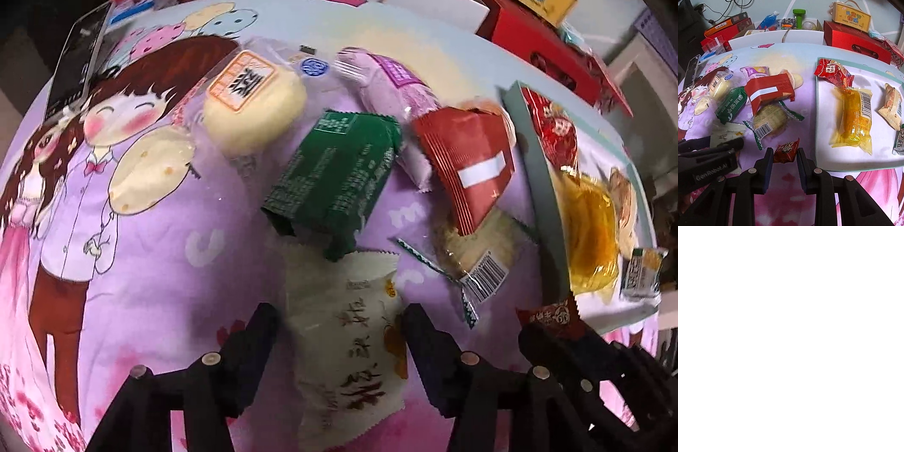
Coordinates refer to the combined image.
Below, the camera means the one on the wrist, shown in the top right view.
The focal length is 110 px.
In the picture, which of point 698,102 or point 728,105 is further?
point 698,102

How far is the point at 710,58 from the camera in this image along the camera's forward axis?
35.8cm

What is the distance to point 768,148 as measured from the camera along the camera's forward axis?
4.28 inches

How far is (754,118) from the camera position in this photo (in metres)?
0.16

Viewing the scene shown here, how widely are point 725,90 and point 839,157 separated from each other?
24.1 centimetres

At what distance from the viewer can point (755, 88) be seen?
0.485ft

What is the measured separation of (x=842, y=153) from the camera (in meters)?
0.14

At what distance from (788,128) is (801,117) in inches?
1.11

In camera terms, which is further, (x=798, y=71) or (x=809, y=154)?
(x=798, y=71)

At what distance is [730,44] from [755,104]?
1.426ft

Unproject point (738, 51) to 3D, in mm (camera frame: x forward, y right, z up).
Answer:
(324, -195, 241)

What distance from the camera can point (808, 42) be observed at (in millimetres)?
344

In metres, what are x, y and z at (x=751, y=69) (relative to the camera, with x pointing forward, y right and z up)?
(0.191, -0.077, 0.088)

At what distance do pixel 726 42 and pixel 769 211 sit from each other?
29.01 inches

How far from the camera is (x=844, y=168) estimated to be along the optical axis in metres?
0.13

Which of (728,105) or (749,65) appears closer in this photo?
(728,105)

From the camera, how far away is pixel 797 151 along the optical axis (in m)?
0.11
